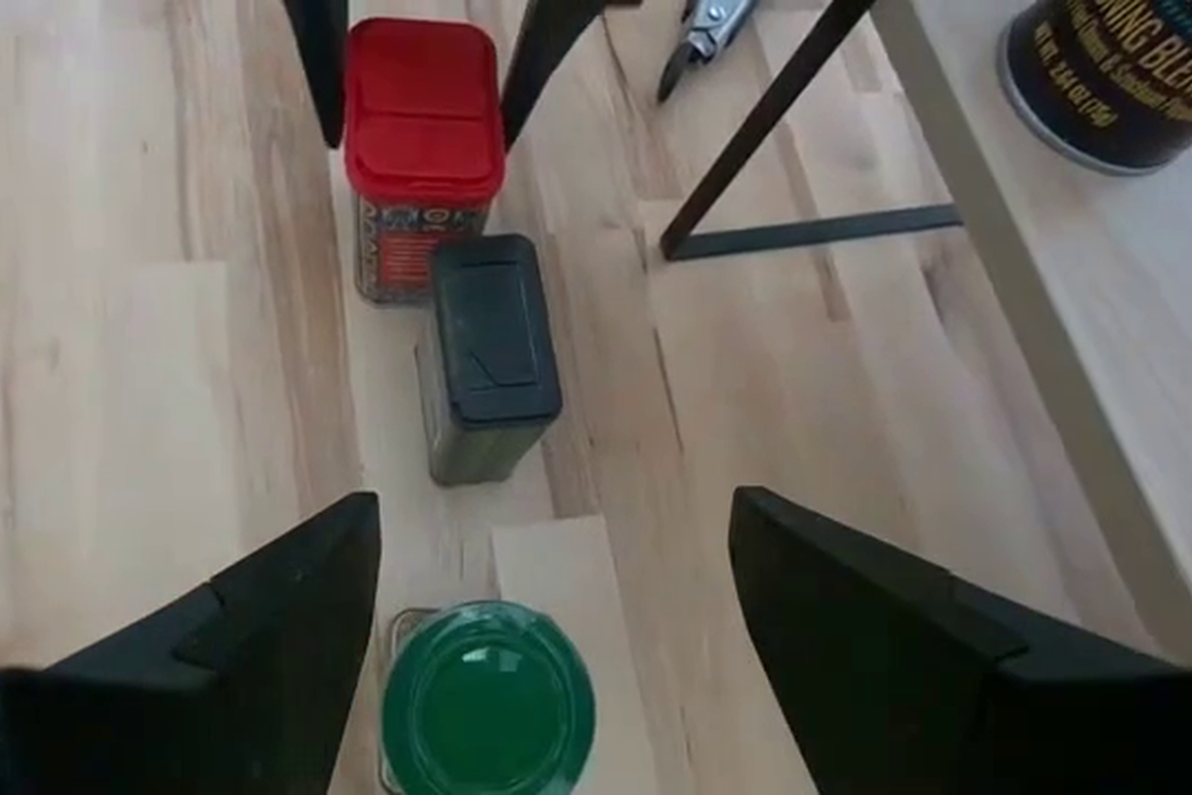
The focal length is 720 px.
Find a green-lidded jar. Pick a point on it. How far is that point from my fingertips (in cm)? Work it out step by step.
Where the fingertips would meet: at (563, 521), depth ≈ 10.9 cm
Green-lidded jar: at (486, 709), depth ≈ 14.8 cm
Forward = object depth − fingertip depth = 14.8 − 10.9 = 3.9 cm
Right of the fingertips ≈ -1.2 cm
Down from the fingertips ≈ 4.6 cm
Total distance = √(forward² + right² + down²) = √(3.9² + (-1.2)² + 4.6²) = 6.1 cm
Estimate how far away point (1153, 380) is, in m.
0.149
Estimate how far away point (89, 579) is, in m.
0.241
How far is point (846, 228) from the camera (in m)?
0.336
